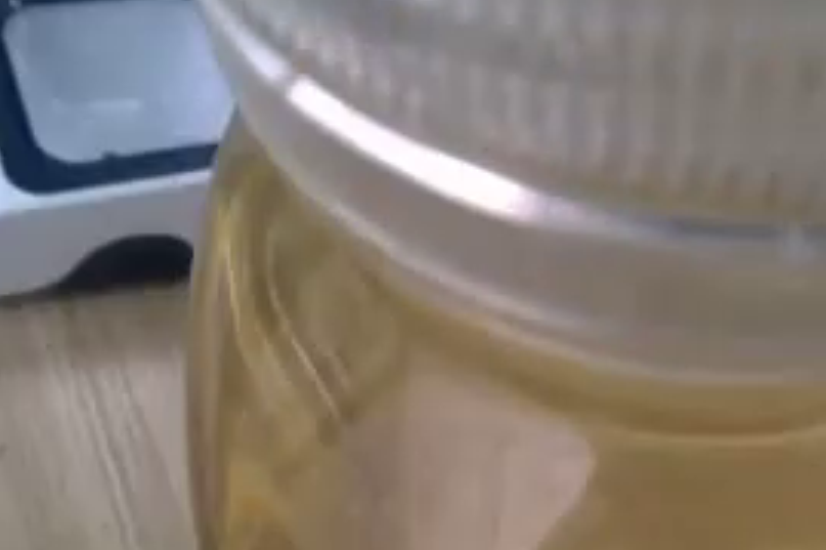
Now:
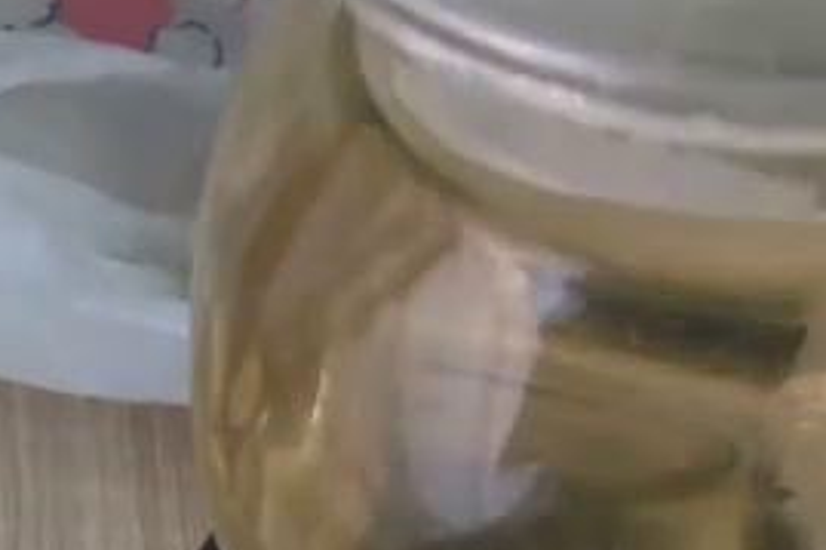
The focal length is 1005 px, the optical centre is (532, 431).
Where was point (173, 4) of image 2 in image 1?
out of view
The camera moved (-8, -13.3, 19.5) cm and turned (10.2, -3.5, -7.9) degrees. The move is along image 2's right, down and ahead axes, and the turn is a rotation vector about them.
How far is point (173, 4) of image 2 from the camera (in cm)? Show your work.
Match in image 1: out of view, so can't triangulate
Depth by eye ≈ 31.0 cm
